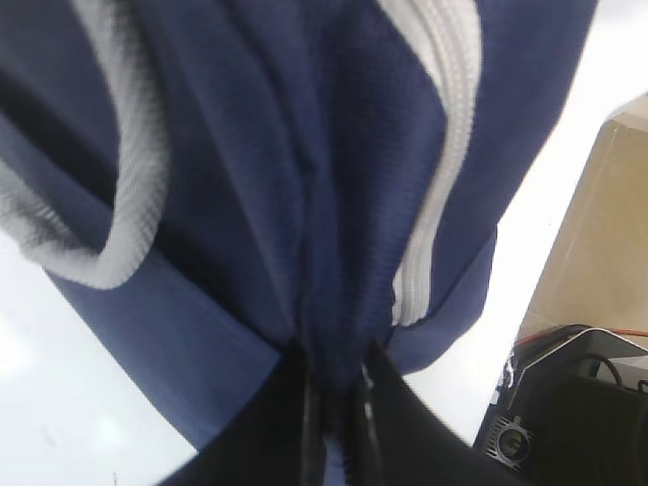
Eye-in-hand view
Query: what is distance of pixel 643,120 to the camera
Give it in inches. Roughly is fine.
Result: about 46 inches
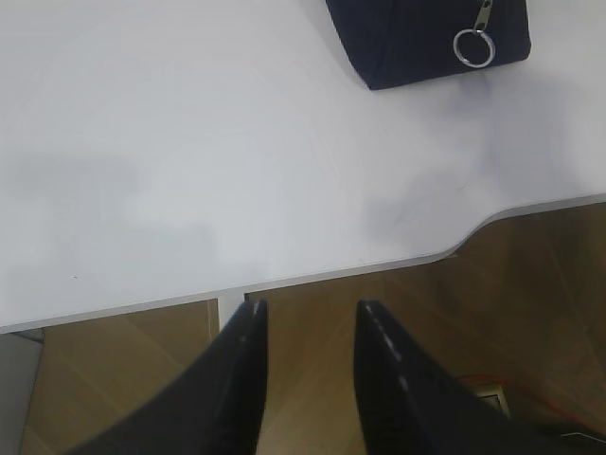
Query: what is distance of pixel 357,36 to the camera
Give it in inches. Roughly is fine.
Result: about 15 inches
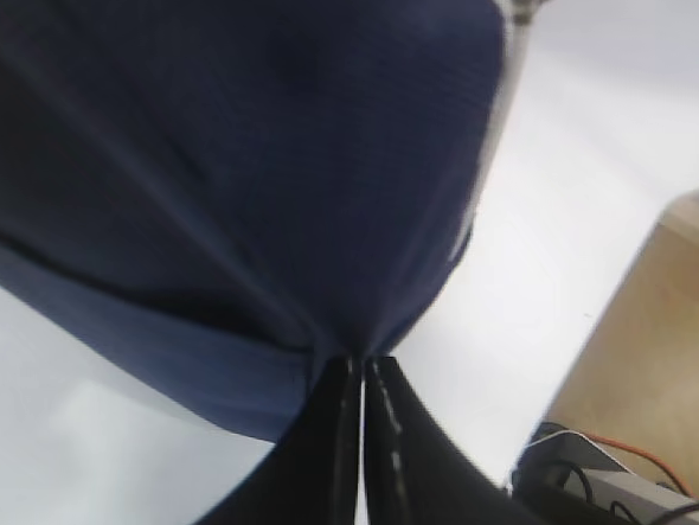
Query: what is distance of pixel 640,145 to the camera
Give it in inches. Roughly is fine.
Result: about 13 inches
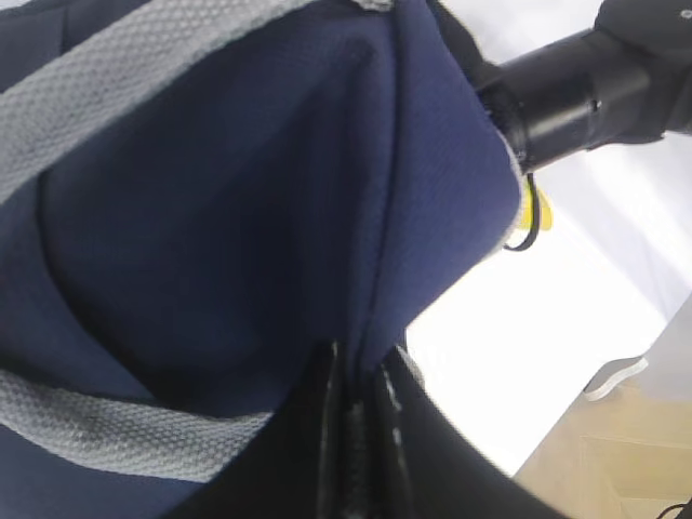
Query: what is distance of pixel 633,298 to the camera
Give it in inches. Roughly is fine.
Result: about 19 inches
